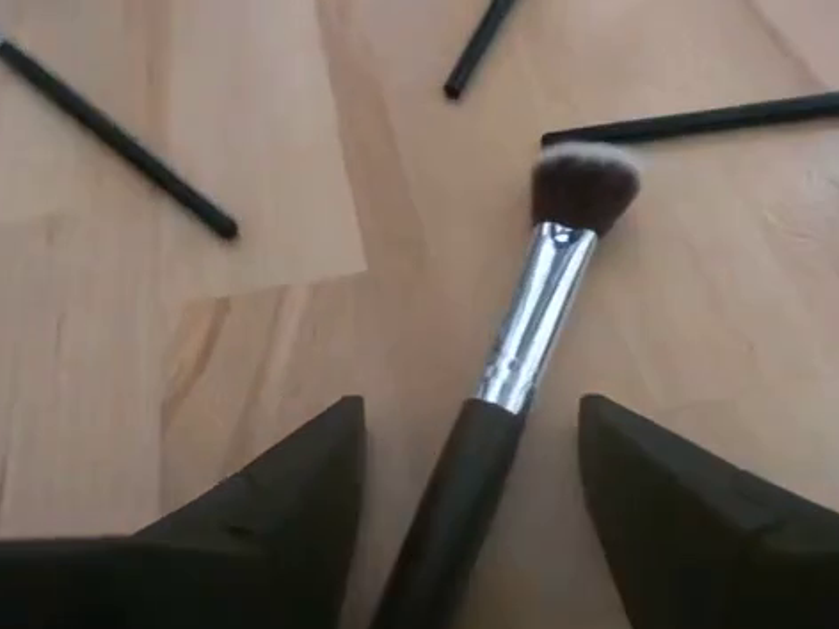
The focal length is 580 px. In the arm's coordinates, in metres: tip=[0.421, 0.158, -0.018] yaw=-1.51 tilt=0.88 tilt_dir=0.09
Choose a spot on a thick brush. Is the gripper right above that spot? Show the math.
Thick brush: pixel (525, 338)
Spot straight below the gripper: (477, 420)
Gap right in the image ≈ 0.009 m
Gap up in the image ≈ 0.010 m
Image right, in the arm's axes = (cos(yaw), sin(yaw)) = (cos(-1.51), sin(-1.51)) = (0.061, -0.998)
Image up, in the arm's axes = (-sin(yaw), cos(yaw)) = (0.998, 0.061)
Move = gap right × image right + gap up × image up = 0.009 × (0.061, -0.998) + 0.010 × (0.998, 0.061) = (0.011, -0.008) m
New position = tip + move = (0.421, 0.158) + (0.011, -0.008) = (0.432, 0.150) m
Length of the move = √(0.011² + (-0.008)²) = 0.014 m
Lined up (within 0.02 m)? 0.014 < 0.02, so yes
